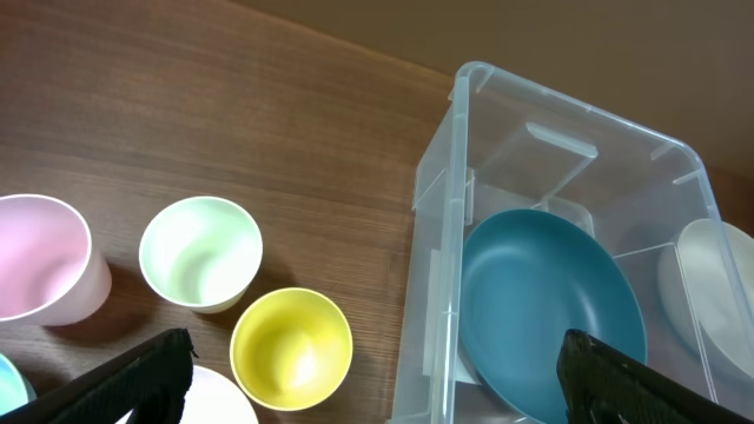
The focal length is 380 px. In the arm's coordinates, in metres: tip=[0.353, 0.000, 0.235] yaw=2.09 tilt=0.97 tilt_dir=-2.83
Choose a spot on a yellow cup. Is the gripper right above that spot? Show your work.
Yellow cup: pixel (291, 342)
Spot straight below the gripper: (289, 389)
Offset right in the image ≈ -0.002 m
Offset up in the image ≈ 0.035 m
Image right, in the arm's axes = (cos(yaw), sin(yaw)) = (cos(2.09), sin(2.09)) = (-0.496, 0.868)
Image up, in the arm's axes = (-sin(yaw), cos(yaw)) = (-0.868, -0.496)
Move = offset right × image right + offset up × image up = -0.002 × (-0.496, 0.868) + 0.035 × (-0.868, -0.496) = (-0.029, -0.019) m
Goal = tip + move = (0.353, 0.000) + (-0.029, -0.019) = (0.324, -0.019) m
Distance to move = √((-0.029)² + (-0.019)²) = 0.035 m
Lined up (within 0.02 m)? 0.035 ≥ 0.02, so no
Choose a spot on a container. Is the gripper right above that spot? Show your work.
Container: pixel (530, 151)
Spot straight below the gripper: (289, 389)
Offset right in the image ≈ 0.221 m
Offset up in the image ≈ 0.231 m
Image right, in the arm's axes = (cos(yaw), sin(yaw)) = (cos(2.09), sin(2.09)) = (-0.496, 0.868)
Image up, in the arm's axes = (-sin(yaw), cos(yaw)) = (-0.868, -0.496)
Move = offset right × image right + offset up × image up = 0.221 × (-0.496, 0.868) + 0.231 × (-0.868, -0.496) = (-0.310, 0.077) m
Goal = tip + move = (0.353, 0.000) + (-0.310, 0.077) = (0.043, 0.077) m
Distance to move = √((-0.310)² + 0.077²) = 0.319 m
Lined up (within 0.02 m)? 0.319 ≥ 0.02, so no
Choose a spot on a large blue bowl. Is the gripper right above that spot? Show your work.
Large blue bowl: pixel (546, 286)
Spot straight below the gripper: (289, 389)
Offset right in the image ≈ 0.250 m
Offset up in the image ≈ 0.101 m
Image right, in the arm's axes = (cos(yaw), sin(yaw)) = (cos(2.09), sin(2.09)) = (-0.496, 0.868)
Image up, in the arm's axes = (-sin(yaw), cos(yaw)) = (-0.868, -0.496)
Move = offset right × image right + offset up × image up = 0.250 × (-0.496, 0.868) + 0.101 × (-0.868, -0.496) = (-0.212, 0.167) m
Goal = tip + move = (0.353, 0.000) + (-0.212, 0.167) = (0.141, 0.167) m
Distance to move = √((-0.212)² + 0.167²) = 0.270 m
Lined up (within 0.02 m)? 0.270 ≥ 0.02, so no
